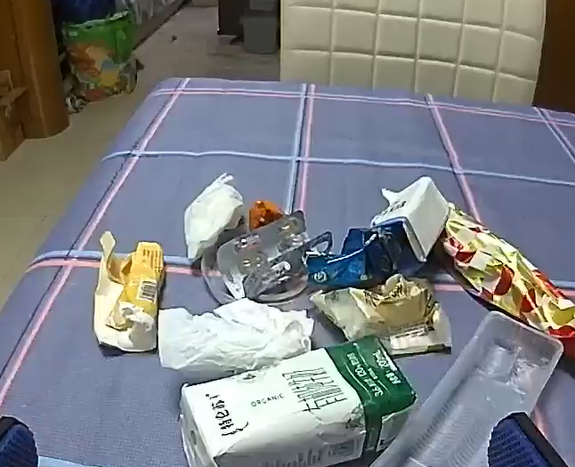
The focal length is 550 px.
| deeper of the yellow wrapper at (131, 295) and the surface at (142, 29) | The surface at (142, 29). |
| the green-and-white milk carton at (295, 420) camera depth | 23.3cm. |
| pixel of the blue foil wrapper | (367, 255) |
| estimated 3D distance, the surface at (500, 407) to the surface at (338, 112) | 40.5cm. |
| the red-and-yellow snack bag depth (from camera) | 33.5cm. |
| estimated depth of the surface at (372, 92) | 66.4cm. |
